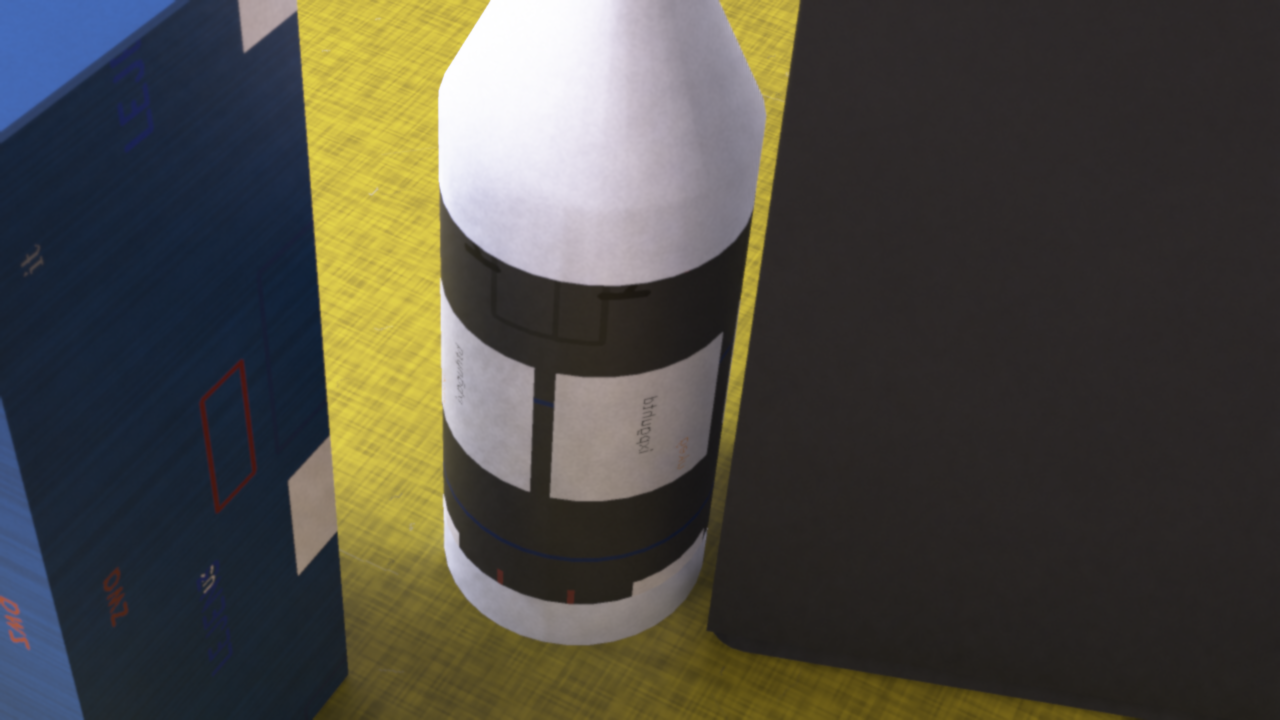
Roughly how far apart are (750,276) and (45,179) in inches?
11.29

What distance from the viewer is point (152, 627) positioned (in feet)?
1.03

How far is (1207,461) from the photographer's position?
0.33m

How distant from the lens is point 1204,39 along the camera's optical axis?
24.7cm

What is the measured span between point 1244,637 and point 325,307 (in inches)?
9.70

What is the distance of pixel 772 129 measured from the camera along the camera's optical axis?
0.55m

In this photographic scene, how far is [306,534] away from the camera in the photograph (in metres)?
0.35

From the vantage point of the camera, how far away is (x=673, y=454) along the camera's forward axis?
1.238 feet

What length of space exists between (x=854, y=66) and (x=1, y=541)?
0.480 ft

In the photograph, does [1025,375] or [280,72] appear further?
[1025,375]

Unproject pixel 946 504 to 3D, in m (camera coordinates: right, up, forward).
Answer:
(0.059, -0.028, 0.350)

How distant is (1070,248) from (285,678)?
0.603 ft

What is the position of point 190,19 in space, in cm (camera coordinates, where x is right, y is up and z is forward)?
(-6.3, 4.8, 25.7)

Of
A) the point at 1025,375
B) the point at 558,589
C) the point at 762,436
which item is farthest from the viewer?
the point at 558,589

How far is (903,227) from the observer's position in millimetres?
288

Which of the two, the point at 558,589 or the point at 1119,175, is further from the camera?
the point at 558,589

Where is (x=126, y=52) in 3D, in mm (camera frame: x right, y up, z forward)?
(-69, 41, 246)

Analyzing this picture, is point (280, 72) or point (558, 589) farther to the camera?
point (558, 589)

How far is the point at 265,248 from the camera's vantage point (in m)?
0.30

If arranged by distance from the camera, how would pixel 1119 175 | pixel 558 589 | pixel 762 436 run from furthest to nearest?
pixel 558 589
pixel 762 436
pixel 1119 175

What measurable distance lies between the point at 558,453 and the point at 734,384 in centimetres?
11.5

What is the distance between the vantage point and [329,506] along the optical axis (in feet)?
1.18

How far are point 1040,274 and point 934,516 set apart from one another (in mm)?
77
